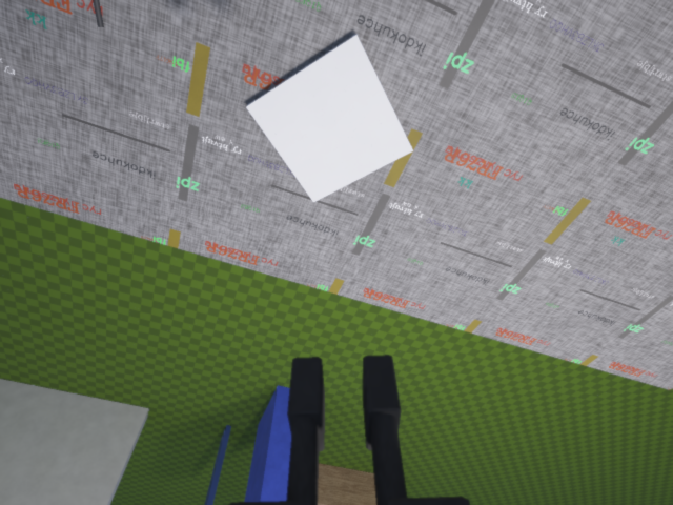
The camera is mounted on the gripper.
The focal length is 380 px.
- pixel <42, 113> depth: 28.4 centimetres
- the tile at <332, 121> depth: 27.8 centimetres
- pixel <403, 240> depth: 35.0 centimetres
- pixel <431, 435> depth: 235.2 centimetres
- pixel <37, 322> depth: 177.3 centimetres
